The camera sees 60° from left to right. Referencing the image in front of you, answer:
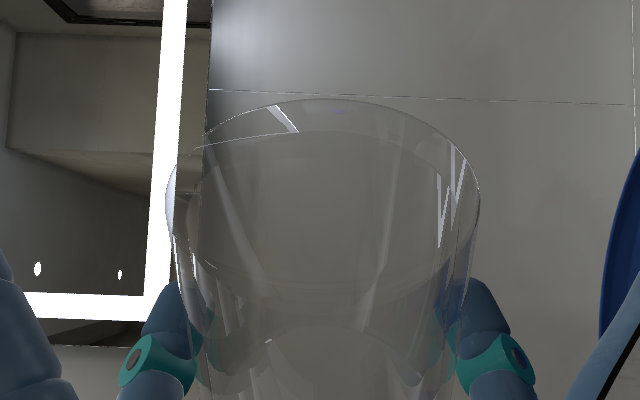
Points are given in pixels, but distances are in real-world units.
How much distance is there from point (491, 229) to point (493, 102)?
0.366ft

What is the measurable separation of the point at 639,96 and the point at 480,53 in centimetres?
14.4

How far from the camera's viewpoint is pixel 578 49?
1.624 ft

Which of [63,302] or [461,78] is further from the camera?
[461,78]

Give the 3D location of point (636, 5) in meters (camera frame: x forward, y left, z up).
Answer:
(0.500, -0.283, 0.174)

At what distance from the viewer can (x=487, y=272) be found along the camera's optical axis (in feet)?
1.55

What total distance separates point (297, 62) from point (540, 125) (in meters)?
0.22

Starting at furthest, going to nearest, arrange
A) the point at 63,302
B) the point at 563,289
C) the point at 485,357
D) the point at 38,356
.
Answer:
the point at 563,289
the point at 63,302
the point at 485,357
the point at 38,356

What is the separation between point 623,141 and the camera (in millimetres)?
487

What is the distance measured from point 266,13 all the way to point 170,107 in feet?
0.41

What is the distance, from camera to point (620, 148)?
48.6 centimetres

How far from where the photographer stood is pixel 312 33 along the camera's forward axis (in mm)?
496

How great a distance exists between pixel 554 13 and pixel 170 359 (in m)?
0.48

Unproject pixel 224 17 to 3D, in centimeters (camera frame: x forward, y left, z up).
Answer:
(49.7, 8.5, 16.2)

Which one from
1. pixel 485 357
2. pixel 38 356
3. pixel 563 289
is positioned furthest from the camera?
pixel 563 289

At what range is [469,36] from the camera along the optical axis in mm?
496

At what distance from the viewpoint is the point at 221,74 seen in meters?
0.49

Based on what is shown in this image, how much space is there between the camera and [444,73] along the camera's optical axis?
1.615 ft

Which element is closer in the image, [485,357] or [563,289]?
[485,357]

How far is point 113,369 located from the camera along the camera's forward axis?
1.522ft

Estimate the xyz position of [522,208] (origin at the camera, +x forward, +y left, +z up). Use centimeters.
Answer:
(48.0, -17.4, -0.7)

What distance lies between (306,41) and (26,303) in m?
0.47

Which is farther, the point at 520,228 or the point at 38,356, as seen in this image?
the point at 520,228
